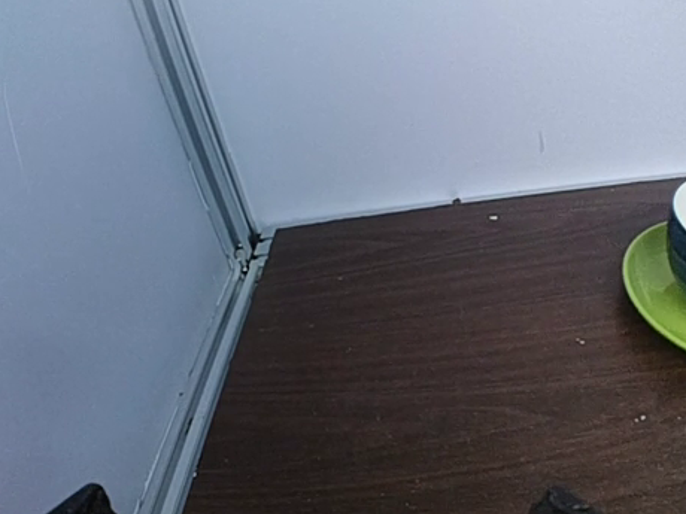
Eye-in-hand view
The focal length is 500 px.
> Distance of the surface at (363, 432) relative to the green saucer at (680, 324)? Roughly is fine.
21 centimetres
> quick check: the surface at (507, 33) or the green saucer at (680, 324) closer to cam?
the green saucer at (680, 324)
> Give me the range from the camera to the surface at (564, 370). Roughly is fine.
27 centimetres
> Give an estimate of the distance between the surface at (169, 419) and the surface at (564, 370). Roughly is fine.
26 centimetres
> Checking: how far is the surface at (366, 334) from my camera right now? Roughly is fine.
34 centimetres
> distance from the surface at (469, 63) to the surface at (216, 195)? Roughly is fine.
27 centimetres
